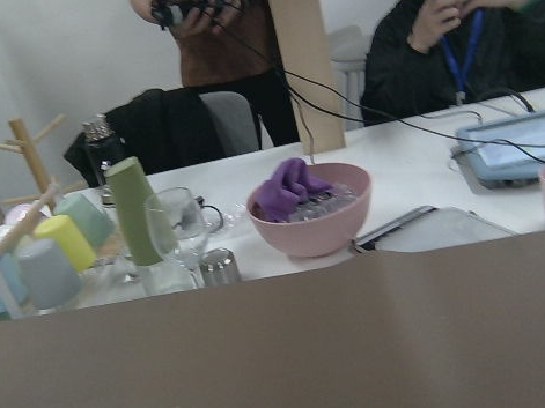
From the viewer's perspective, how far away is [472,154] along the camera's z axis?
95.6 cm

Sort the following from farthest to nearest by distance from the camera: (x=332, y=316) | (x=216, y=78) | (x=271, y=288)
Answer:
(x=216, y=78), (x=271, y=288), (x=332, y=316)

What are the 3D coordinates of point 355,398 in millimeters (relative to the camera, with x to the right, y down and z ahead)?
(70, 164, 453)

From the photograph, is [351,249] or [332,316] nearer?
[332,316]

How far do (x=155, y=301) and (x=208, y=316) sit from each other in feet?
0.291

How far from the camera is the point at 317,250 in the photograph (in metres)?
0.787

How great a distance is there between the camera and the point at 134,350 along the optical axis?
1.898 ft

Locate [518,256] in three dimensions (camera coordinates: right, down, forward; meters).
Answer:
(0.252, 0.054, 0.563)

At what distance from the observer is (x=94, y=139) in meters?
1.058

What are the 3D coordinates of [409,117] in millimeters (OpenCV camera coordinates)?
(321, -205, 1293)

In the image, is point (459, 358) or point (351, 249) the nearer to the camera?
point (459, 358)

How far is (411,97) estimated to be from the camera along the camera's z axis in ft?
4.256

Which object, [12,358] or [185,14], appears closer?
[12,358]

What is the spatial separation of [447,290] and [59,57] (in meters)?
2.370

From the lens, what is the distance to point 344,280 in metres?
0.595

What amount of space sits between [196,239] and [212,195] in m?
0.459

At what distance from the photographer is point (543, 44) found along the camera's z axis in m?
1.209

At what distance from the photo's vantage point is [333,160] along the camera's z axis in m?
1.159

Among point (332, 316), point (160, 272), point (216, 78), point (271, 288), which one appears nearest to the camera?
point (332, 316)

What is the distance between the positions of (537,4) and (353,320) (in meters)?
0.954

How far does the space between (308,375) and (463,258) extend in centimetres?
21.8

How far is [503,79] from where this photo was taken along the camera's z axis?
127.5 centimetres

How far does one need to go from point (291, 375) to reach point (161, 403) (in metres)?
0.126
